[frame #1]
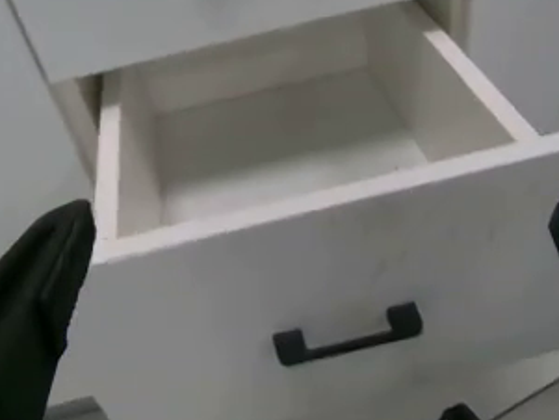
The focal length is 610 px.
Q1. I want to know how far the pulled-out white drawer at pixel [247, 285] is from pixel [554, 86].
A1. My estimate is 415mm.

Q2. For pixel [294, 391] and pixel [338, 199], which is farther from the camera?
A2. Pixel [294, 391] is the farther one.

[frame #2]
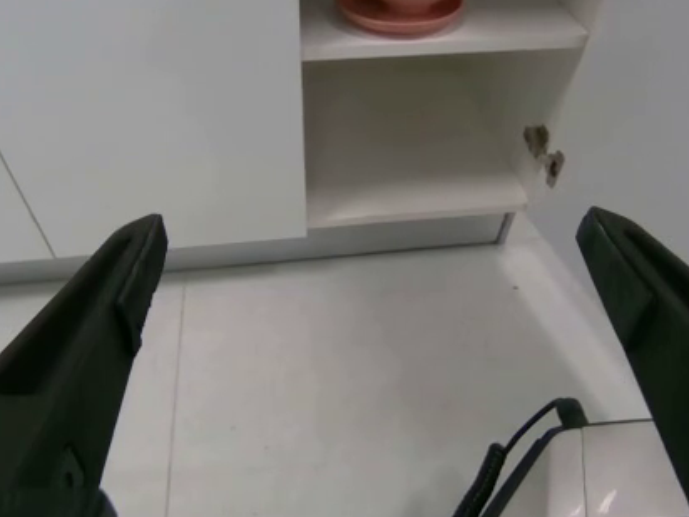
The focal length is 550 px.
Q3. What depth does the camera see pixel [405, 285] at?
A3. The depth is 903mm.

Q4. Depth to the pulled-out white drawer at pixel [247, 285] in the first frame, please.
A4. Roughly 366mm from the viewpoint.

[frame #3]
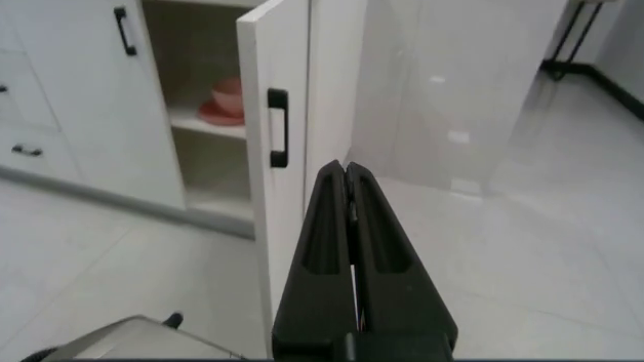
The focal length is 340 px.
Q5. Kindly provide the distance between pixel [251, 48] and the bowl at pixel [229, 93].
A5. Just about 637mm.

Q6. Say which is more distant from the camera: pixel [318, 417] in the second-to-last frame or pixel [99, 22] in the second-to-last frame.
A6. Pixel [318, 417] in the second-to-last frame, I'd say.

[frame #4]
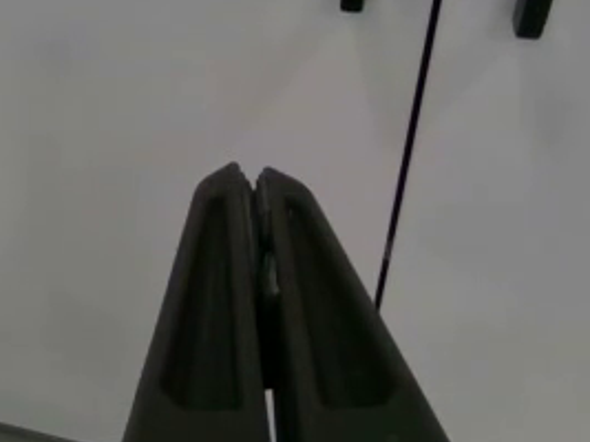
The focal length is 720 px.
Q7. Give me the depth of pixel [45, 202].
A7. Estimated at 465mm.

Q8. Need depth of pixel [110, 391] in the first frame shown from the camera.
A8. Around 407mm.

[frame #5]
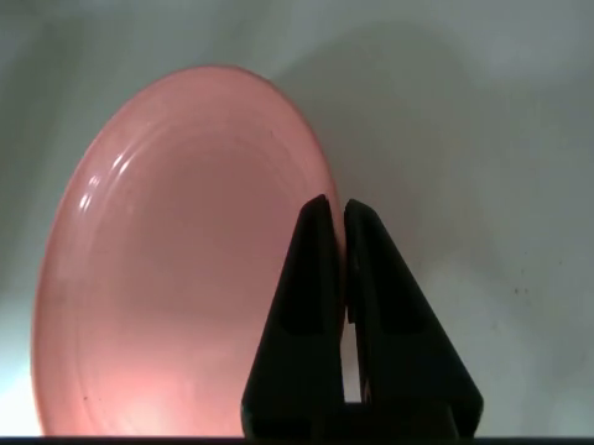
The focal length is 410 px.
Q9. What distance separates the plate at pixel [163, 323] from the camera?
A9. The camera is 168mm from the plate at pixel [163, 323].

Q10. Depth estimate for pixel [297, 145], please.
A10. That's 134mm.

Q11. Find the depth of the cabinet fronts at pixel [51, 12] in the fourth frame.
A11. 370mm.

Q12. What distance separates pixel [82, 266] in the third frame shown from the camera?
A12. 971mm from the camera.

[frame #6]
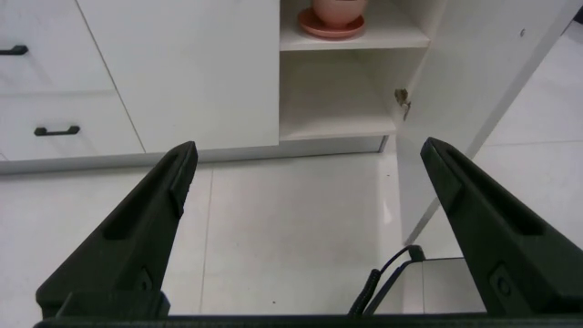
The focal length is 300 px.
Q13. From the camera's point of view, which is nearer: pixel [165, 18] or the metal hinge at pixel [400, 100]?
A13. It's pixel [165, 18].

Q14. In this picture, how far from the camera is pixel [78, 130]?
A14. That's 743mm.

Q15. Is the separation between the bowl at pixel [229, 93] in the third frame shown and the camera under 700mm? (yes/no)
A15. no

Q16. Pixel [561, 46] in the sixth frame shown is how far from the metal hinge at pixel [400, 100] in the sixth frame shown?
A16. approx 1364mm

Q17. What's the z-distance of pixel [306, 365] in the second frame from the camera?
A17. Maybe 807mm.

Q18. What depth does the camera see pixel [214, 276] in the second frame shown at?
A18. Maybe 903mm.

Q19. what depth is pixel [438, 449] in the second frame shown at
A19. The depth is 730mm.

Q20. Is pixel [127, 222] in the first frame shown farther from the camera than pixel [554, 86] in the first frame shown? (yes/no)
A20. no

